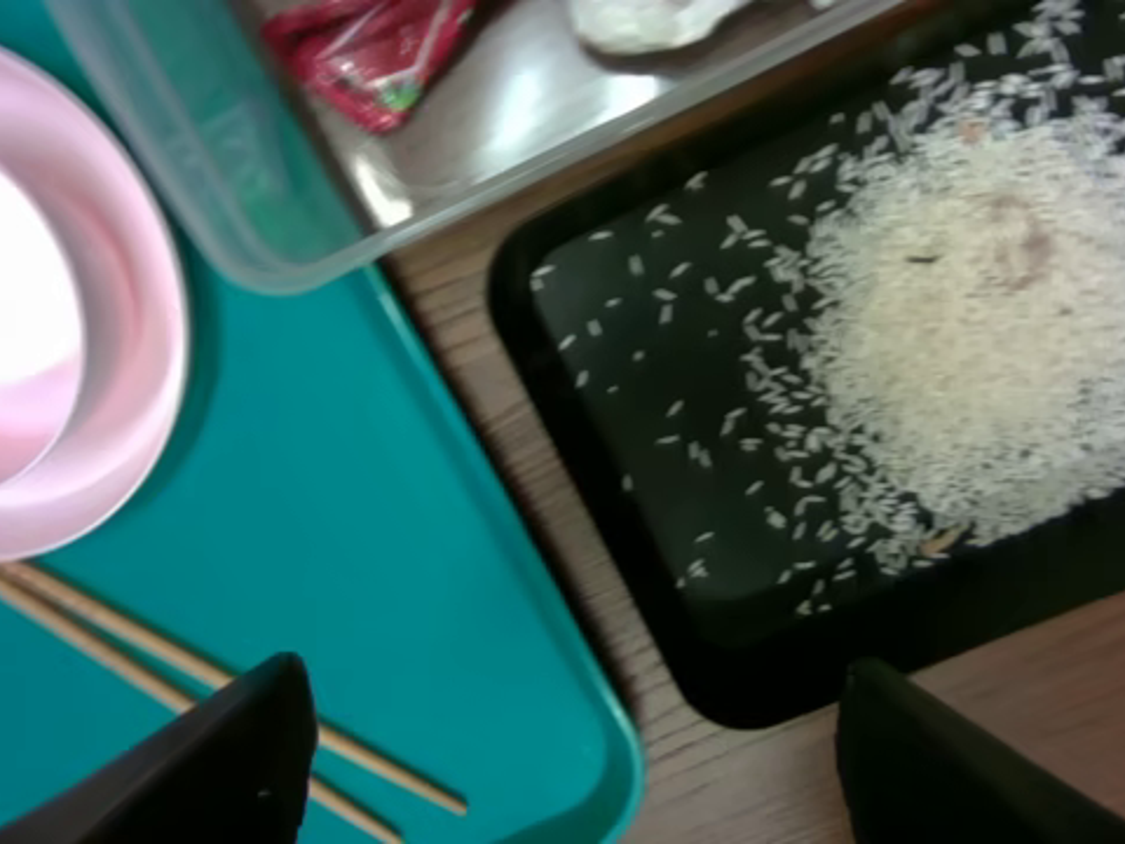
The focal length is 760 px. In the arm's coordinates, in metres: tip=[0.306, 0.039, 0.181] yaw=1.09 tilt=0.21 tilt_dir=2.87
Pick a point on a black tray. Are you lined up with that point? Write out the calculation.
Black tray: at (758, 657)
Going straight down, the gripper lands at: (599, 401)
Offset right in the image ≈ 0.063 m
Offset up in the image ≈ -0.098 m
Image right, in the arm's axes = (cos(yaw), sin(yaw)) = (cos(1.09), sin(1.09)) = (0.462, 0.887)
Image up, in the arm's axes = (-sin(yaw), cos(yaw)) = (-0.887, 0.462)
Move = offset right × image right + offset up × image up = 0.063 × (0.462, 0.887) + (-0.098) × (-0.887, 0.462) = (0.116, 0.011) m
Target = tip + move = (0.306, 0.039) + (0.116, 0.011) = (0.422, 0.050) m
Length of the move = √(0.116² + 0.011²) = 0.117 m
Lined up (within 0.02 m)? 0.117 ≥ 0.02, so no
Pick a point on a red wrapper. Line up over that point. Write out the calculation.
Red wrapper: at (369, 48)
Going straight down, the gripper lands at: (599, 401)
Offset right in the image ≈ -0.075 m
Offset up in the image ≈ 0.118 m
Image right, in the arm's axes = (cos(yaw), sin(yaw)) = (cos(1.09), sin(1.09)) = (0.462, 0.887)
Image up, in the arm's axes = (-sin(yaw), cos(yaw)) = (-0.887, 0.462)
Move = offset right × image right + offset up × image up = -0.075 × (0.462, 0.887) + 0.118 × (-0.887, 0.462) = (-0.139, -0.012) m
Target = tip + move = (0.306, 0.039) + (-0.139, -0.012) = (0.167, 0.027) m
Length of the move = √((-0.139)² + (-0.012)²) = 0.140 m
Lined up before moving (within 0.02 m)? 0.140 ≥ 0.02, so no
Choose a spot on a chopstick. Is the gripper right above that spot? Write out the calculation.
Chopstick: at (66, 629)
Going straight down, the gripper lands at: (599, 401)
Offset right in the image ≈ -0.216 m
Offset up in the image ≈ -0.098 m
Image right, in the arm's axes = (cos(yaw), sin(yaw)) = (cos(1.09), sin(1.09)) = (0.462, 0.887)
Image up, in the arm's axes = (-sin(yaw), cos(yaw)) = (-0.887, 0.462)
Move = offset right × image right + offset up × image up = -0.216 × (0.462, 0.887) + (-0.098) × (-0.887, 0.462) = (-0.013, -0.237) m
Target = tip + move = (0.306, 0.039) + (-0.013, -0.237) = (0.293, -0.198) m
Length of the move = √((-0.013)² + (-0.237)²) = 0.237 m
Lined up (within 0.02 m)? 0.237 ≥ 0.02, so no
